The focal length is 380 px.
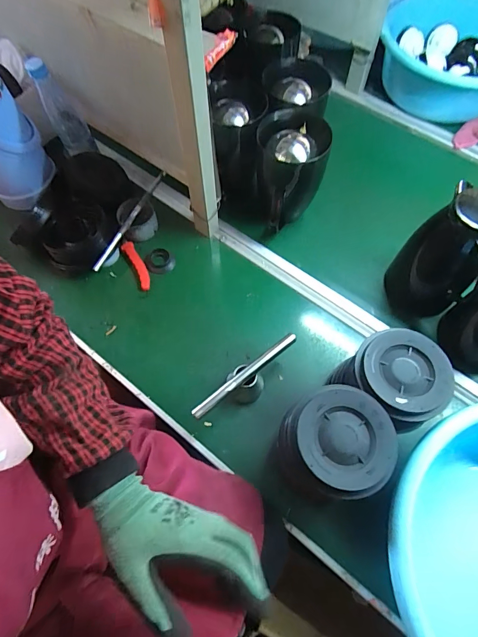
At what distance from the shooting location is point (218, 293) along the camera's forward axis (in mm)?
731

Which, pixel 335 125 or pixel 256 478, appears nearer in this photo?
pixel 256 478

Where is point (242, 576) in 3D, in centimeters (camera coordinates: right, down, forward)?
(0.3, 21.7, 31.6)

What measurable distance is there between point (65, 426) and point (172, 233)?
51.6cm

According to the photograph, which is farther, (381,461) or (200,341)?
(200,341)

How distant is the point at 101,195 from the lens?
29.11 inches

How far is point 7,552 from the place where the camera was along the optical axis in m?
0.247

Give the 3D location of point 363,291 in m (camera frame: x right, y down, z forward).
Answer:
(0.231, -0.050, 0.698)

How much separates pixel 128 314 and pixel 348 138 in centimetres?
60.7

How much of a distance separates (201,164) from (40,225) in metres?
0.322

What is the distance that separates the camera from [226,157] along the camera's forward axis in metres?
0.745

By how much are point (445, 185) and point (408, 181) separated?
0.073 metres

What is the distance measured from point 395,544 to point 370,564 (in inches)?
4.34

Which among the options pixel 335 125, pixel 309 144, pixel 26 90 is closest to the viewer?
pixel 309 144

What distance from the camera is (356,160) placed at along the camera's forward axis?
83.2 cm

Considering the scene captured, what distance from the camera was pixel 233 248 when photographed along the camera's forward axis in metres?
0.768

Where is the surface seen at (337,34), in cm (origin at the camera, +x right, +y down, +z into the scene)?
(19.2, -55.3, 73.4)

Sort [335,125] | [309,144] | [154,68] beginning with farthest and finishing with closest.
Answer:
[335,125] → [309,144] → [154,68]

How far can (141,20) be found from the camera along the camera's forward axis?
18.92 inches

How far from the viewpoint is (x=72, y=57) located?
0.658 m

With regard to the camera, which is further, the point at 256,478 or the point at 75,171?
the point at 75,171

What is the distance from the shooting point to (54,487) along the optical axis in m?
0.355

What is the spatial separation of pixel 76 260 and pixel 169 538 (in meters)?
0.539
